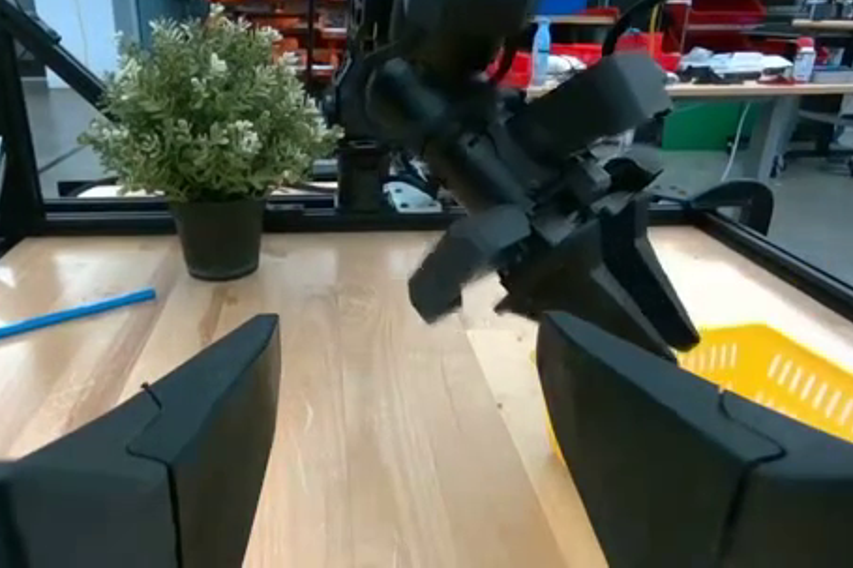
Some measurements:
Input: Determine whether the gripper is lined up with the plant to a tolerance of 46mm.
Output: no
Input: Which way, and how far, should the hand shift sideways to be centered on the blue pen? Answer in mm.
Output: left: 189
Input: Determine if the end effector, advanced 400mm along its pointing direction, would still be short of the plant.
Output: no
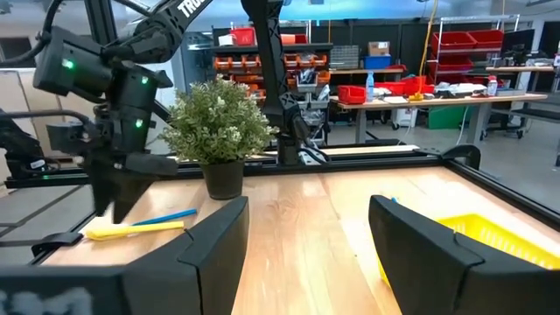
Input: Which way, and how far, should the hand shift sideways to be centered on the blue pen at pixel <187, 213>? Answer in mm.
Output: left: 174
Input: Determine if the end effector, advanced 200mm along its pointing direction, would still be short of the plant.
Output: yes
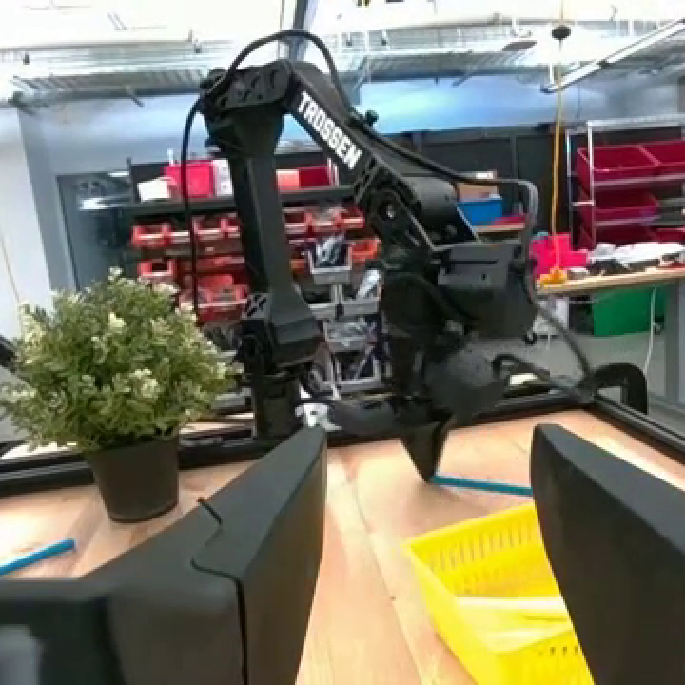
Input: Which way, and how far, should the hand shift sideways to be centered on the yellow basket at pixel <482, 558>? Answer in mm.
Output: right: 60
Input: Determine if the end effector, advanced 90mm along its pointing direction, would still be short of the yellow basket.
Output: yes
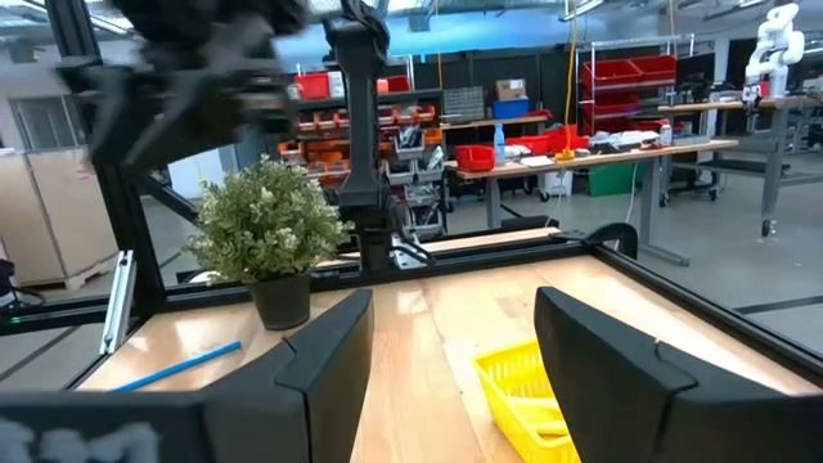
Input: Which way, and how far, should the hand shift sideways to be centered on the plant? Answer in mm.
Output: left: 178
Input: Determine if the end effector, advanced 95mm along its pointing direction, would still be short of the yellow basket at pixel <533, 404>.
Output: yes
